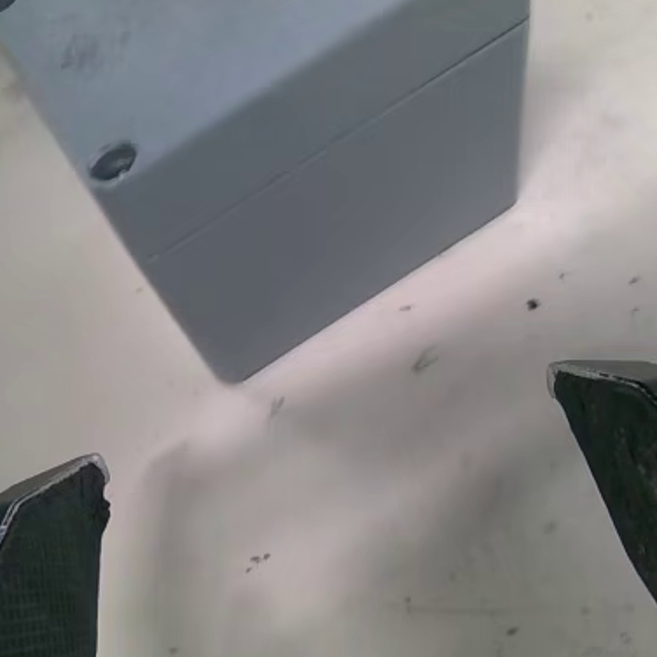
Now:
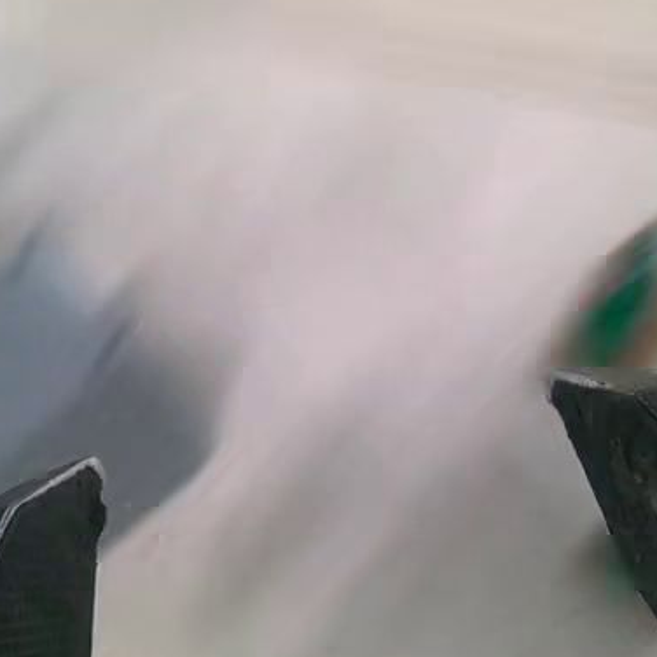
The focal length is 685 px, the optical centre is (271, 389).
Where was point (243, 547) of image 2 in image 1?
hidden
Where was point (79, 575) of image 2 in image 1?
on the gripper
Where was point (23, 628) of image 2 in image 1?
on the gripper
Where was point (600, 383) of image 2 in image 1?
on the gripper
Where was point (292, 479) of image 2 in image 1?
out of view
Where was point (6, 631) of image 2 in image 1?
on the gripper
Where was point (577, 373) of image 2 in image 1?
on the gripper
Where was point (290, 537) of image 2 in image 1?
out of view
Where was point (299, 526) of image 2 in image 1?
out of view
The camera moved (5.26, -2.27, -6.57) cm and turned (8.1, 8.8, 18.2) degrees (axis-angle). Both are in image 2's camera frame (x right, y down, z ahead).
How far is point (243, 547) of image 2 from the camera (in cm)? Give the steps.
In image 1: hidden, so can't triangulate
Depth by eye ≈ 17.3 cm
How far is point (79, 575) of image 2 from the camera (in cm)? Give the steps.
In image 1: it moves with the camera, so can't triangulate
Depth by eye ≈ 9.3 cm
